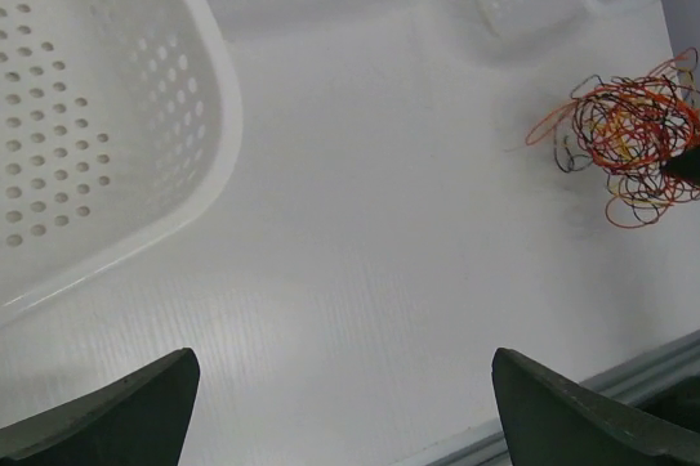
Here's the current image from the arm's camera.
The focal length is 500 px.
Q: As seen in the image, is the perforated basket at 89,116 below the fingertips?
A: No.
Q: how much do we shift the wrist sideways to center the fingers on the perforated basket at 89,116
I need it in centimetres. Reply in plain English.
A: Taken left-right from the claw, the perforated basket at 89,116 is located 13.7 cm to the left.
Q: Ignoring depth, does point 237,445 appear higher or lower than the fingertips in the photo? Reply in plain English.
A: In the photo, point 237,445 appears lower than the fingertips.
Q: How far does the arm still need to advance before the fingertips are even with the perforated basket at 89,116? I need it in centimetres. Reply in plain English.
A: The axial distance from the jaws to the perforated basket at 89,116 is 17.9 cm.
